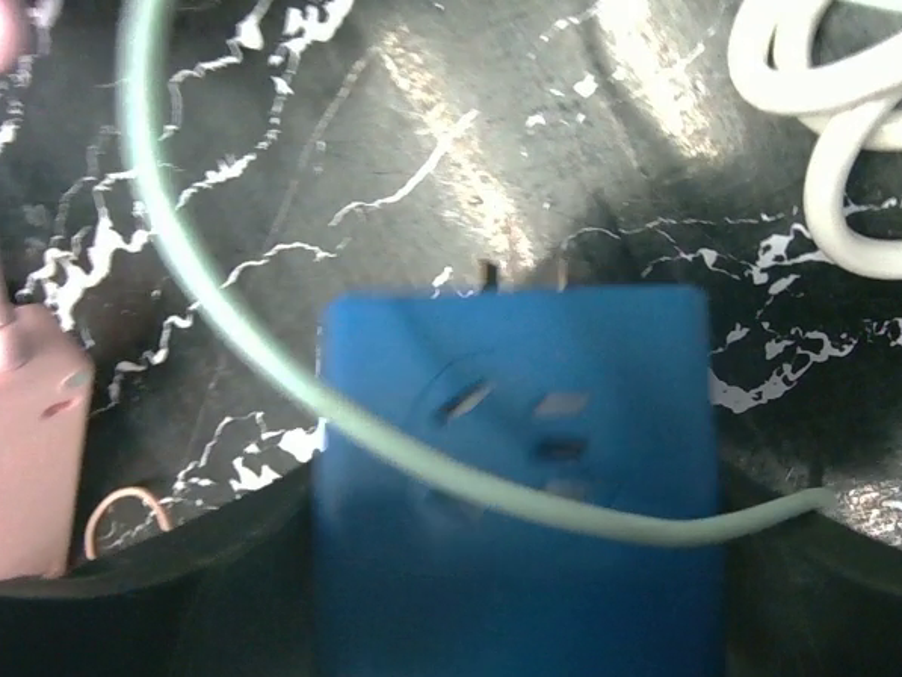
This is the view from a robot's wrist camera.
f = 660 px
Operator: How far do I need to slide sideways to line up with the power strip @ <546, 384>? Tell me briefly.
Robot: Just about 0.4 cm right.
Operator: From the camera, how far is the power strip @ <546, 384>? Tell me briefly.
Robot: 9.5 cm.
